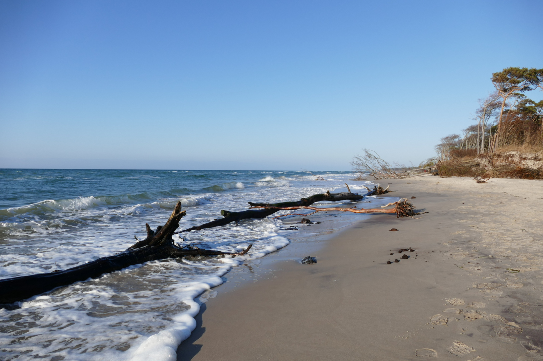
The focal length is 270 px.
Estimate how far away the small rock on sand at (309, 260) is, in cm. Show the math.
Opposite edges: (301, 260), (316, 260)
True size ≈ 22.5 cm
Size in pixels = 316 − 301 = 15 px
Depth = focal length × true size / size in pixels = 270 × 22.5 / 15 = 405.0 cm
